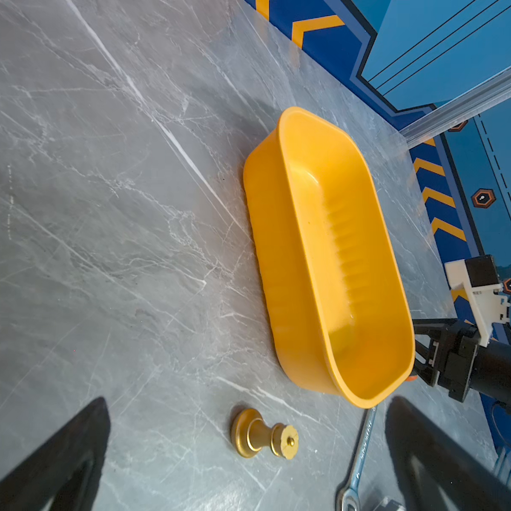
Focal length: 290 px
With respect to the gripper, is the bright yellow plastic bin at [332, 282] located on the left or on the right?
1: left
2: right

2

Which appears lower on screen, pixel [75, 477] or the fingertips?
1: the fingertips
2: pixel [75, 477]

2

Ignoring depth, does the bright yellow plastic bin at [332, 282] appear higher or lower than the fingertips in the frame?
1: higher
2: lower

1

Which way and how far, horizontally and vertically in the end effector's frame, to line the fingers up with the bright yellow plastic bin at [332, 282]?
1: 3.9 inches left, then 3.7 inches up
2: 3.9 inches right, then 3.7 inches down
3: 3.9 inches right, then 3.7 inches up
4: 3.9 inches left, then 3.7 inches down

2

